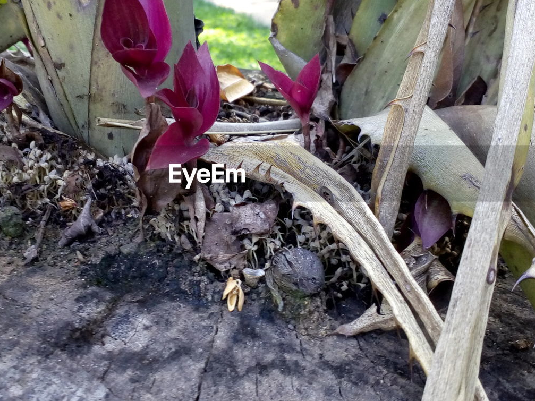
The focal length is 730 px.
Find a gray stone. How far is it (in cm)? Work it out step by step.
Location: (298, 271)
Endpoints: (272, 258), (322, 283)
Apparent span = √((322 − 272)² + (283 − 258)²) = 56 px
True span ≈ 4.5 cm
Distance = focal length × true span ÷ apparent span = 730 × 4.5 ÷ 56 = 58.7 cm
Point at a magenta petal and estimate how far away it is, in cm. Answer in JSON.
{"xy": [154, 8], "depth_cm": 55.0}
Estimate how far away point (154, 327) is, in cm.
56.5
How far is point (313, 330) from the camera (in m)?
0.58
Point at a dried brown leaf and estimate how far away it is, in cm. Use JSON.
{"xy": [450, 60], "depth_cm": 65.5}
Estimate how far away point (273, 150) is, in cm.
62.3
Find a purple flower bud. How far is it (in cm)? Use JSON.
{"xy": [138, 30], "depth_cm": 54.7}
